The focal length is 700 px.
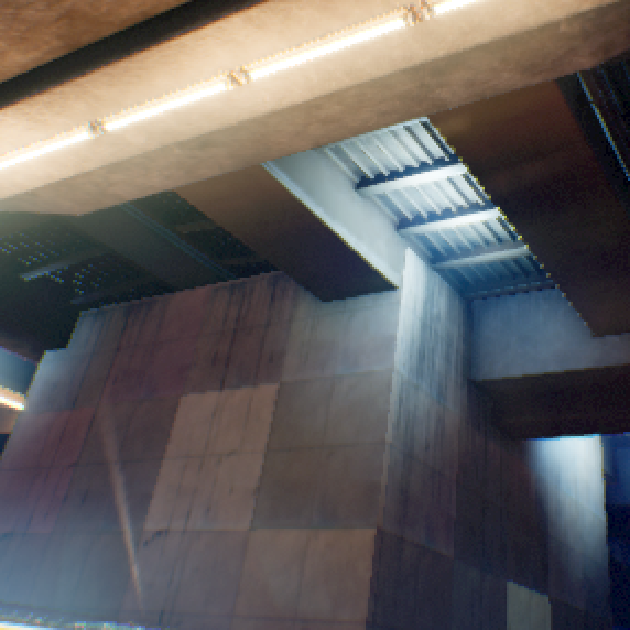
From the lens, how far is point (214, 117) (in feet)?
30.1

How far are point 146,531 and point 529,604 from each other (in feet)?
31.9

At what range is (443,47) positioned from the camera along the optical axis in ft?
23.9

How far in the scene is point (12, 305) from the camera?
21.3m

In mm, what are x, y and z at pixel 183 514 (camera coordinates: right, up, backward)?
(-2637, -4052, -17096)

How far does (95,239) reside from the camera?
63.5ft

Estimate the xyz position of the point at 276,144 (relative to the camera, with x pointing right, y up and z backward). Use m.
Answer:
(-0.55, 2.59, -10.48)

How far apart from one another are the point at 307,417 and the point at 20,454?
370 inches

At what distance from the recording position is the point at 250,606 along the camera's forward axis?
15.1 m

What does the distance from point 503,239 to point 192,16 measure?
34.3ft

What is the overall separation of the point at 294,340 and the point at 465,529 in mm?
5801

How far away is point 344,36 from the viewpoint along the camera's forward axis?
739 centimetres

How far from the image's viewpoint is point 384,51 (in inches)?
296

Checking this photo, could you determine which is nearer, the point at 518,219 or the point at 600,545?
the point at 518,219

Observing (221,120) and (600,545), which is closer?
(221,120)

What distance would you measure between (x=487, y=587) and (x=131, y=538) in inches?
319

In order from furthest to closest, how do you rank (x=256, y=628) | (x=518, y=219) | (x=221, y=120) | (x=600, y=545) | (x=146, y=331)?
(x=600, y=545), (x=146, y=331), (x=256, y=628), (x=518, y=219), (x=221, y=120)

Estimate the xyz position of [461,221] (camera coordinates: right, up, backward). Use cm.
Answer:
(328, 210, -1532)

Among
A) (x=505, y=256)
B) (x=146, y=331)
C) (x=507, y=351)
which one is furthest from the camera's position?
(x=146, y=331)

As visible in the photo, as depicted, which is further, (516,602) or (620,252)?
(516,602)

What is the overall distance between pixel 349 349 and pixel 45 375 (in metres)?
10.6

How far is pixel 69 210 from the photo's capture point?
13.5m

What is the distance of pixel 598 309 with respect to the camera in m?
15.5
